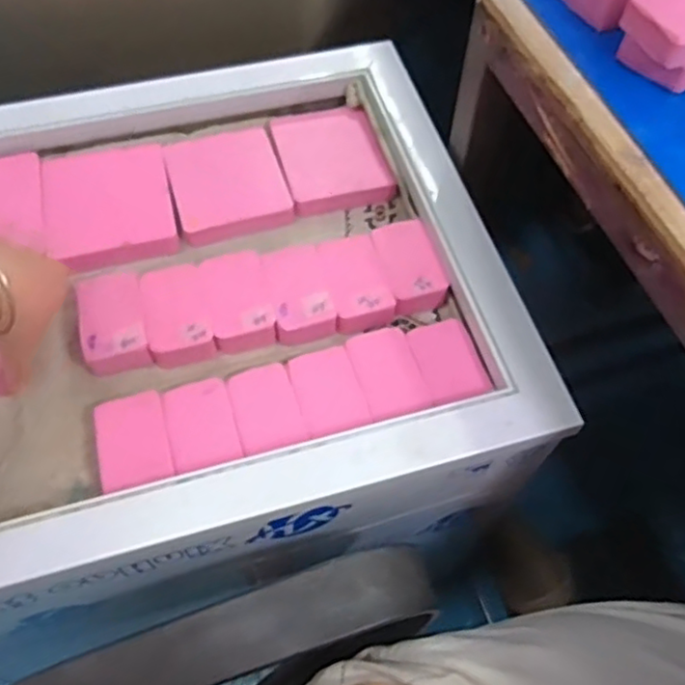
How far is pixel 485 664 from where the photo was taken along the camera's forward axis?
43.8 cm

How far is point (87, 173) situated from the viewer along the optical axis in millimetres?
573

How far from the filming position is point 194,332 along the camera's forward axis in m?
0.488

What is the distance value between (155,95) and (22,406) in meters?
0.296

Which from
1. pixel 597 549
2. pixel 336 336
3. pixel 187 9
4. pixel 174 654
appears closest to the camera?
pixel 174 654

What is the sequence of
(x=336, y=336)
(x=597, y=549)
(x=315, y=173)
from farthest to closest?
(x=597, y=549), (x=315, y=173), (x=336, y=336)

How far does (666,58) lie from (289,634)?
0.378m

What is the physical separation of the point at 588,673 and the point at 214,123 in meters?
0.524

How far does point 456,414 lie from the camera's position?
0.449 m

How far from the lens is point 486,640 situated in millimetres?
458

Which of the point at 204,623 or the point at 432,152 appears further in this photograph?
the point at 432,152

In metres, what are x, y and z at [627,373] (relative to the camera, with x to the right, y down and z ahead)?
(0.441, 0.049, 1.040)

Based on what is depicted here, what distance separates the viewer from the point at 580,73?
38.7 centimetres

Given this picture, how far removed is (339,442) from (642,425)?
2.399 ft

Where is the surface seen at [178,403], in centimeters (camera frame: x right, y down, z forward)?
(-11.5, 4.3, 47.1)

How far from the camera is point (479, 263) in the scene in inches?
20.33

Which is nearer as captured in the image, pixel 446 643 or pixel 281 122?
pixel 446 643

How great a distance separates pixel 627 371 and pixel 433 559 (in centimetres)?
50.3

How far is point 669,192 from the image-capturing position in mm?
346

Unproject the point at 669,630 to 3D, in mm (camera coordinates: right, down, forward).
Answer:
(227, 200, 466)

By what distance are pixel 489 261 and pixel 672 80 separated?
0.590 feet

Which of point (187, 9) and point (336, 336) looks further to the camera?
point (187, 9)

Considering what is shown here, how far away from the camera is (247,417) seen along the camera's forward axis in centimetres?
46.5
